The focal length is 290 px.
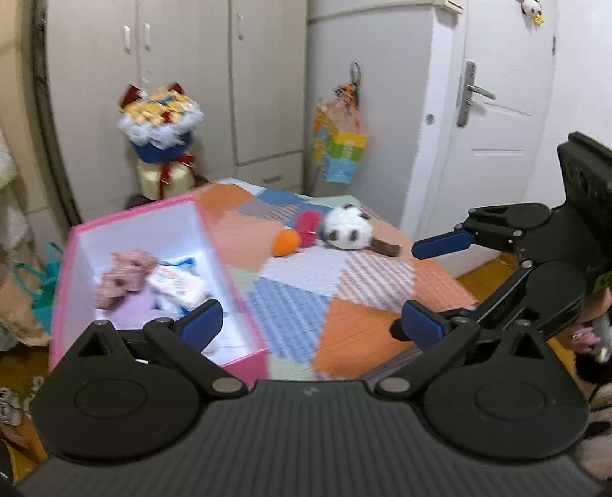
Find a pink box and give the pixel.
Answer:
[245,359]

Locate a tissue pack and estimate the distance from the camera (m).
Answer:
(178,283), 0.342 m

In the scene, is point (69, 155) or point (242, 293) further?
point (69, 155)

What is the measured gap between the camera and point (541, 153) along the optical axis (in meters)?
1.084

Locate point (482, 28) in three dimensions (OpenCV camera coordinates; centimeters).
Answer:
(54.9, -65.6, 59.2)

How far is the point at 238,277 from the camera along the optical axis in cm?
42.9

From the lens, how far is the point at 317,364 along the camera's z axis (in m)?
0.316

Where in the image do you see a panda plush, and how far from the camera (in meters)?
[346,229], 0.465 meters

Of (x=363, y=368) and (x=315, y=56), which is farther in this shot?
(x=315, y=56)

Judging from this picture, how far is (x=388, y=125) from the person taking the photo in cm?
84.0

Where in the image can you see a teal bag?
[42,283]

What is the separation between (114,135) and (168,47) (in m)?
0.368

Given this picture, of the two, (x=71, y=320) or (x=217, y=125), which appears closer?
(x=71, y=320)

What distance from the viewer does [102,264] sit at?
1.213ft

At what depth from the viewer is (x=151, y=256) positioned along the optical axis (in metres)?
0.352

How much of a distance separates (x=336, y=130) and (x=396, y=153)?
0.209 m

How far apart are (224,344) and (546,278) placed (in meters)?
0.334

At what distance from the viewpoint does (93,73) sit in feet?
2.074

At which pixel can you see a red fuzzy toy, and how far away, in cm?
(308, 224), 48.2 cm

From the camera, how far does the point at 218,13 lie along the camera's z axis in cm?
77.1

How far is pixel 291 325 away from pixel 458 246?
0.774 ft

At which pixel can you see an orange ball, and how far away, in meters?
(286,243), 0.467 meters

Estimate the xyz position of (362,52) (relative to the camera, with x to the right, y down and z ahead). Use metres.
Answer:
(0.186, -0.633, 0.828)
